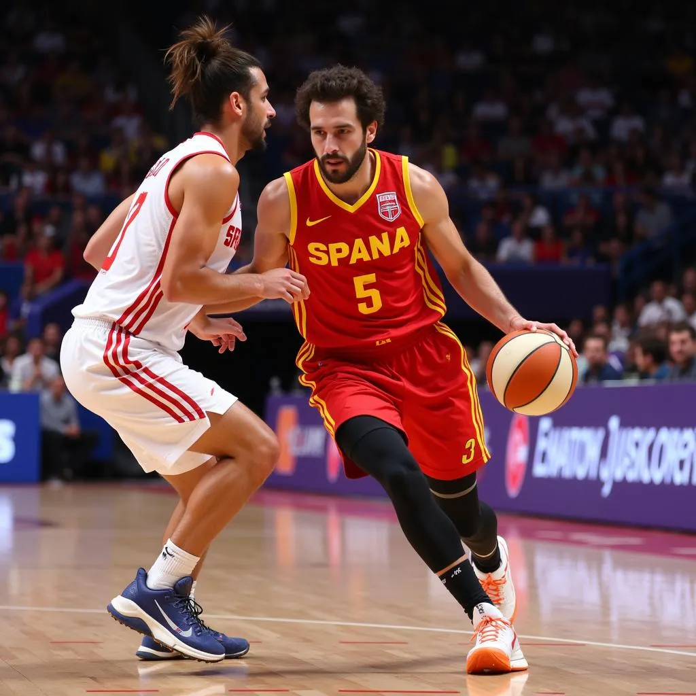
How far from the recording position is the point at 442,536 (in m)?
4.65

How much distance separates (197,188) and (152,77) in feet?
60.9

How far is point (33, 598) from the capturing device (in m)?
6.55

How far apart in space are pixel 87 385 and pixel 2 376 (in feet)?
40.8

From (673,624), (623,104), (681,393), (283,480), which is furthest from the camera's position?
(623,104)

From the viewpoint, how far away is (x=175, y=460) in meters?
4.75

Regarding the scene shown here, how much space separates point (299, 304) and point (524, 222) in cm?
1325

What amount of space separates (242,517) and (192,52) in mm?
7786

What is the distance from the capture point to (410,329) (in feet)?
17.0

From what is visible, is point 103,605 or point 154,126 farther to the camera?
point 154,126

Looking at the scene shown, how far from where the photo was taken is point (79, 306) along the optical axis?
499cm

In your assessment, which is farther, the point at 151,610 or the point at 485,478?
the point at 485,478

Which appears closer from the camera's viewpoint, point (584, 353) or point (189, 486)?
point (189, 486)

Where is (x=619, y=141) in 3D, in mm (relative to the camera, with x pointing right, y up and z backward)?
(4380, 3339, -20984)

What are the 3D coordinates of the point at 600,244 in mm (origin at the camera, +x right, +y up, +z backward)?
(3536, 1452, -18219)

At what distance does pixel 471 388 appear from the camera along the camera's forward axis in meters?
5.28

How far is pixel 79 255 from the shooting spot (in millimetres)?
17641

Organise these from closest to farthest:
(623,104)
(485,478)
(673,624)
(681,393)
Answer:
(673,624) < (681,393) < (485,478) < (623,104)

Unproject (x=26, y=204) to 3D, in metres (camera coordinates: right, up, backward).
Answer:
(-4.46, 1.99, -18.05)

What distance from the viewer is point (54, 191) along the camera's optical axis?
19031 millimetres

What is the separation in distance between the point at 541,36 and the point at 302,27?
4.45 meters

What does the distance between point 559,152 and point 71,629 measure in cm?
1648

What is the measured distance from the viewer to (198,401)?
4695 mm
